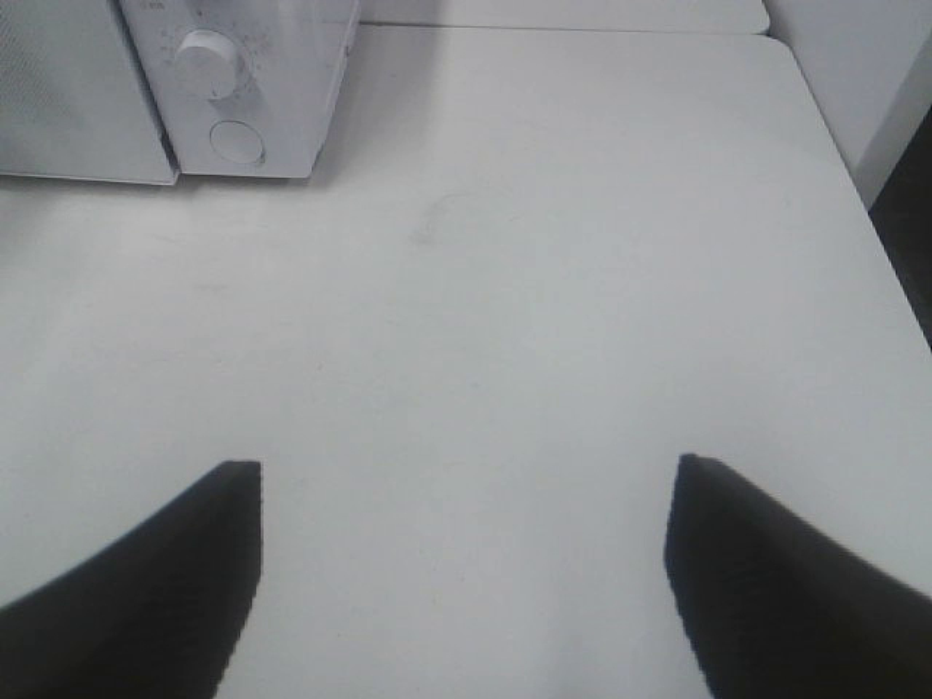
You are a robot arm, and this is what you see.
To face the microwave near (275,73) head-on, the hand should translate 110 millimetres to the left and 54 millimetres up.
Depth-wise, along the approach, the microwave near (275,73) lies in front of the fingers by 379 millimetres.
